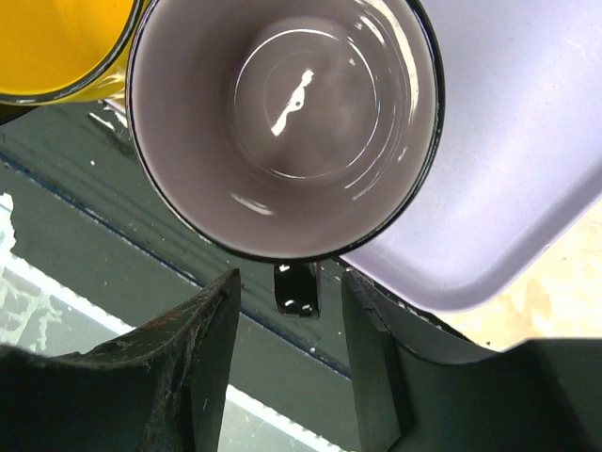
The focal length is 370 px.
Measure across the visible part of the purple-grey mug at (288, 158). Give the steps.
Physical span ≈ 8.4 cm
Opposite edges: (140, 158), (433, 158)
Span in pixels = 433 - 140 = 293 px
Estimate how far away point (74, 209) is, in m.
0.21
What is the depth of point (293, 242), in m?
0.12
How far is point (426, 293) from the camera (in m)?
0.21
